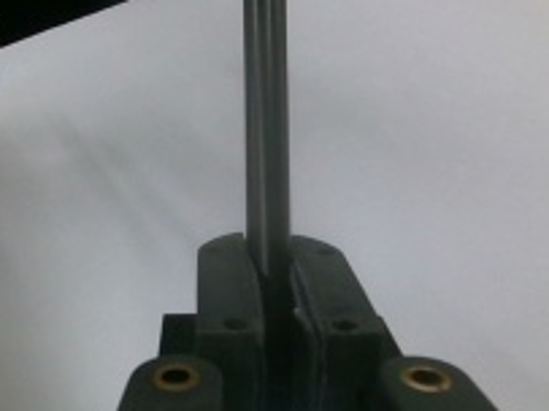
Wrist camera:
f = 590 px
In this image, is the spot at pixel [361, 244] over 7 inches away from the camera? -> Yes.
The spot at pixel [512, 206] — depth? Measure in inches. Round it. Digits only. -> 10
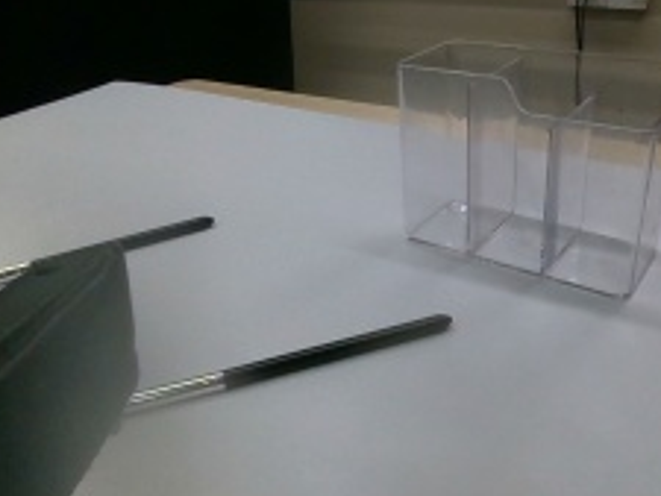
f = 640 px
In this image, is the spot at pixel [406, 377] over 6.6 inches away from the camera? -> Yes.
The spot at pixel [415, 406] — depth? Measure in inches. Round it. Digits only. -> 10
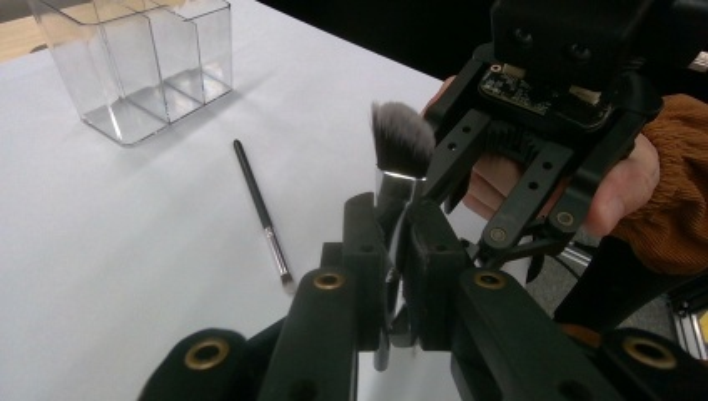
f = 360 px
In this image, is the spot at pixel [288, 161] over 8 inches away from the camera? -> Yes.
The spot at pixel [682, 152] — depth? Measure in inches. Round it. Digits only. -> 7
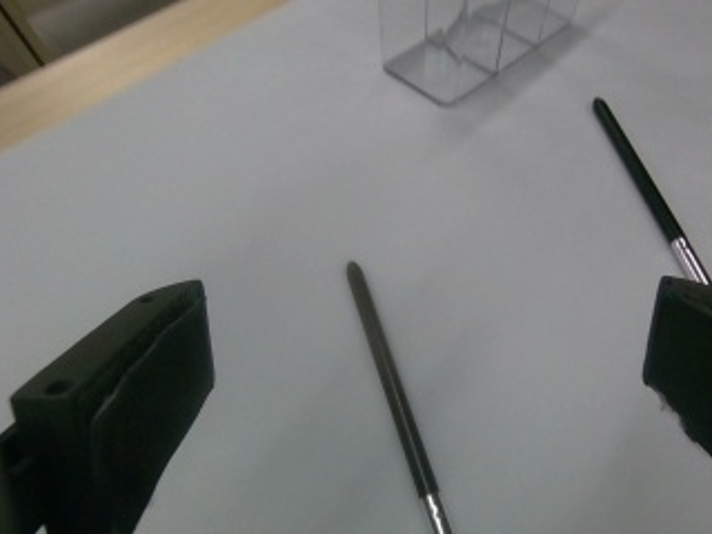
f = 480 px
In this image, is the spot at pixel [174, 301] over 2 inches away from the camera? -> Yes.
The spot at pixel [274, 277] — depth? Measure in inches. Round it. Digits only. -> 9
